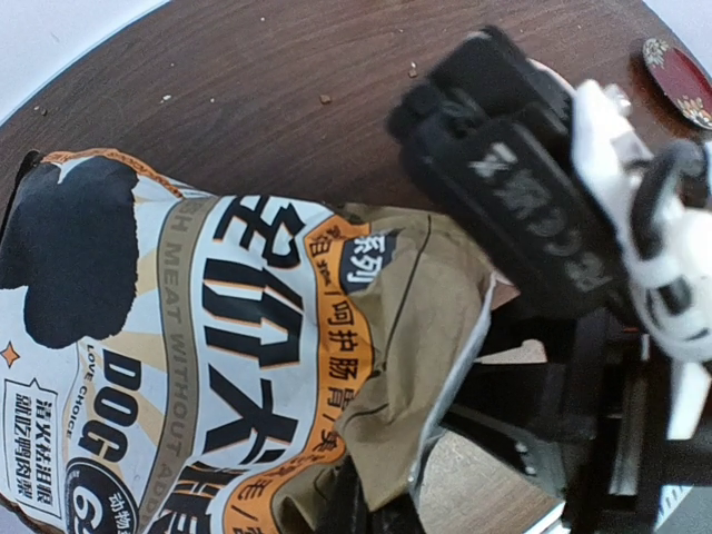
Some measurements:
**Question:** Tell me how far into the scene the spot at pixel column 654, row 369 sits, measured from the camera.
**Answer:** ~7.1 cm.

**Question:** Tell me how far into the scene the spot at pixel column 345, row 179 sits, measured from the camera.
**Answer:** ~30.3 cm.

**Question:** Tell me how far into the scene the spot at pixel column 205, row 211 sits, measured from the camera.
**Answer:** ~14.0 cm.

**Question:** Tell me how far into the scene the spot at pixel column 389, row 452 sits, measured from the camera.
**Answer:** ~7.8 cm.

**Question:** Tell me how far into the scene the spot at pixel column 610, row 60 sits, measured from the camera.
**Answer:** ~35.6 cm.

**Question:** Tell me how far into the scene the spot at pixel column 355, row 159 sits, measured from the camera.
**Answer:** ~30.7 cm.

